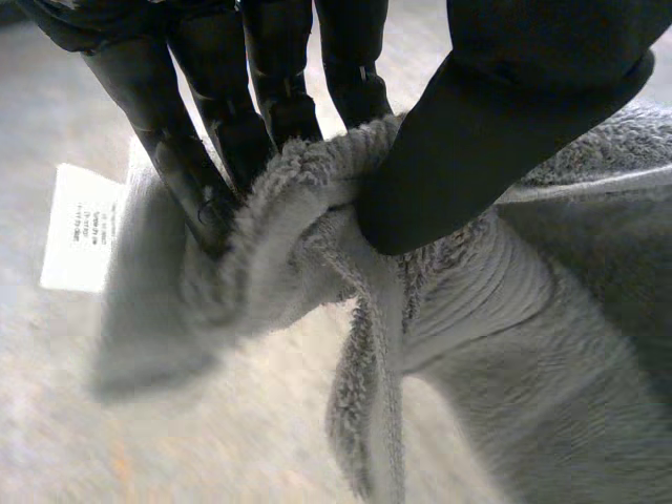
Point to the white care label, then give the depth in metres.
(81, 227), 0.758 metres
